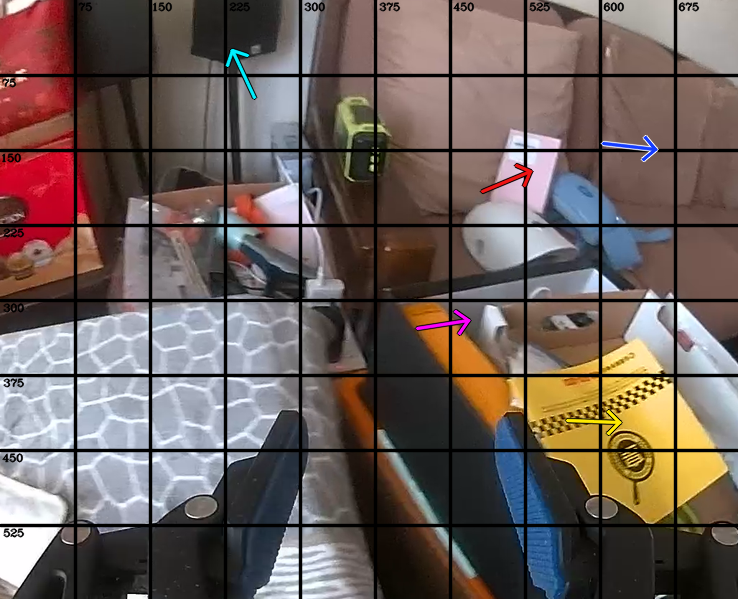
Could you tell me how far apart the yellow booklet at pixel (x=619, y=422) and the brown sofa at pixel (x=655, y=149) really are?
123.0 centimeters
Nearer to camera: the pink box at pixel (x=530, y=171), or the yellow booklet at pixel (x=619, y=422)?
the yellow booklet
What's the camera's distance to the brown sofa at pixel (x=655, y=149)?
109.7 centimeters
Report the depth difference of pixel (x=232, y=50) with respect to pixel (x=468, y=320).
40.3 centimeters
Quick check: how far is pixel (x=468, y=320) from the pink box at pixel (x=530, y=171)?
61.6 centimeters
